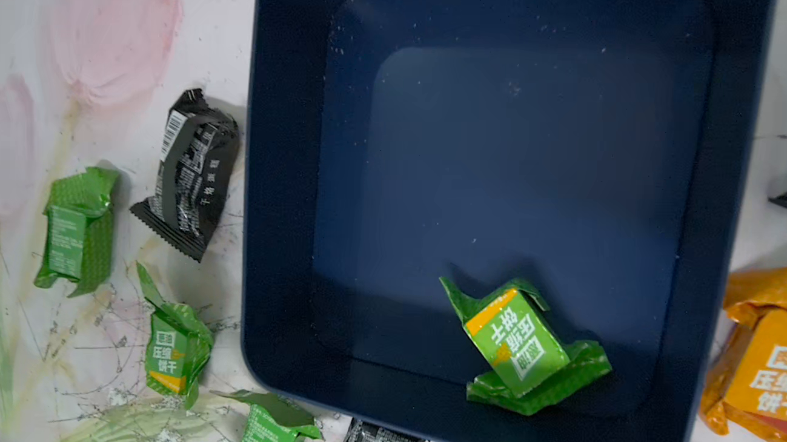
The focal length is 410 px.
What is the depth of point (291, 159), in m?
0.20
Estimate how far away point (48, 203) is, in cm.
28.2
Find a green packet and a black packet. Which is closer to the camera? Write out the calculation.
Green packet: at (80, 209), depth ≈ 26.8 cm
Black packet: at (181, 212), depth ≈ 23.3 cm
Comparison: 23.3 < 26.8
Answer: black packet
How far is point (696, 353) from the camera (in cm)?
14.4
